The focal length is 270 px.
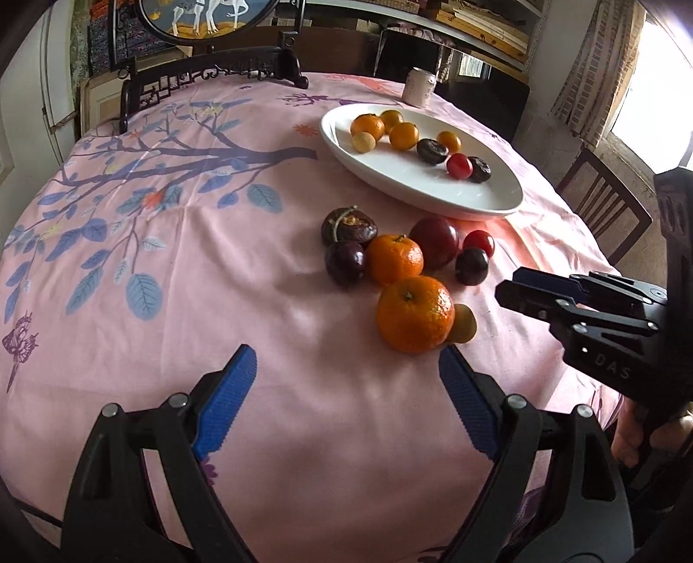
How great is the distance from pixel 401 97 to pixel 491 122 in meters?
1.053

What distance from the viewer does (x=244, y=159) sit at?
0.245 meters

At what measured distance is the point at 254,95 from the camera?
385 mm

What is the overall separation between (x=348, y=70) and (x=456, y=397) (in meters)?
1.307

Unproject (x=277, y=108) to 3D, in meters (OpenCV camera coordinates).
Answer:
(-0.102, -0.245, 0.330)

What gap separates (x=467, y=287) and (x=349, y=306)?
0.322ft

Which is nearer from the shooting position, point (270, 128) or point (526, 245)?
point (526, 245)

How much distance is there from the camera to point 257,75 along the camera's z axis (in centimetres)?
43.6

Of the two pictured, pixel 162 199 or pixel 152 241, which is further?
pixel 162 199

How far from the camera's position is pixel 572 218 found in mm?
314

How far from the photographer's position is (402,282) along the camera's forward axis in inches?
5.77

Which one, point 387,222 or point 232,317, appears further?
point 387,222

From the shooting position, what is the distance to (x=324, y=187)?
23.4cm

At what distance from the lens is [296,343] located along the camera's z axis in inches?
5.67

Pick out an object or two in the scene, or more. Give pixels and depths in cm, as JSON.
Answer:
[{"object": "large orange mandarin", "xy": [415, 313], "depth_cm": 13.3}]

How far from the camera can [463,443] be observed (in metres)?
0.119

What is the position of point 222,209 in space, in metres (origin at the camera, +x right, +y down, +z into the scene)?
(-0.101, -0.053, 0.196)

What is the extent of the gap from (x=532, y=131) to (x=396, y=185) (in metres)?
1.685
